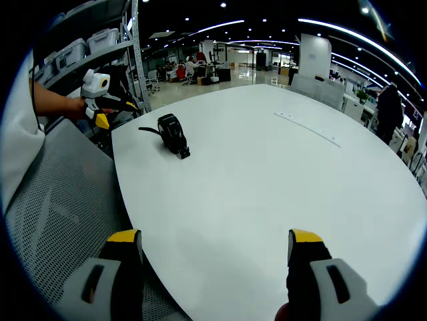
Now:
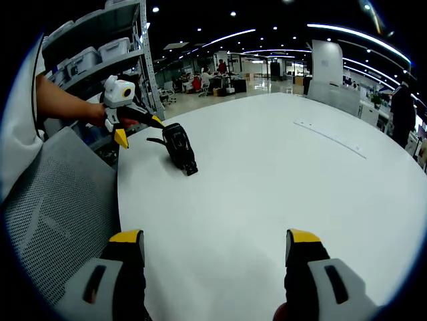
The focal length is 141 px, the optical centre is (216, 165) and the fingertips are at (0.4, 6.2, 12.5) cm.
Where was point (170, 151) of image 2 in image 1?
[164, 138]
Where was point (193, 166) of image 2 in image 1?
[186, 150]
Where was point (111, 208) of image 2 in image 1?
[113, 195]
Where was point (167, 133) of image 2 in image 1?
[162, 123]
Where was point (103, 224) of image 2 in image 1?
[109, 209]
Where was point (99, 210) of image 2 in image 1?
[104, 197]
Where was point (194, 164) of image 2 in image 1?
[187, 149]
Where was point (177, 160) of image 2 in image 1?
[172, 146]
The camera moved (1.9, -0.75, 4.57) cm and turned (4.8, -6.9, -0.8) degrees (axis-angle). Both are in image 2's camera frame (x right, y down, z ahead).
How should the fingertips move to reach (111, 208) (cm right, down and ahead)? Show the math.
In image 1: (113, 195)
Lens distortion: too large to triangulate
Depth ≈ 22.8 cm
Right of the camera ≈ -22.2 cm
Down from the camera ≈ 9.1 cm
Offset = (right, down, depth) − fingertips = (-22.2, 9.1, 22.8) − (0.4, 6.2, 12.5) = (-22.6, 2.9, 10.3) cm
Would the fingertips close on that exact spot? no
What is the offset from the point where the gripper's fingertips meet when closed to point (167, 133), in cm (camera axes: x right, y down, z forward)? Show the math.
In image 1: (162, 123)
Lens distortion: too large to triangulate
Depth ≈ 27.0 cm
Right of the camera ≈ -10.0 cm
Down from the camera ≈ -6.6 cm
Offset = (right, down, depth) − fingertips = (-10.0, -6.6, 27.0) − (0.4, 6.2, 12.5) = (-10.4, -12.8, 14.5) cm
Would the fingertips close on that exact spot? no
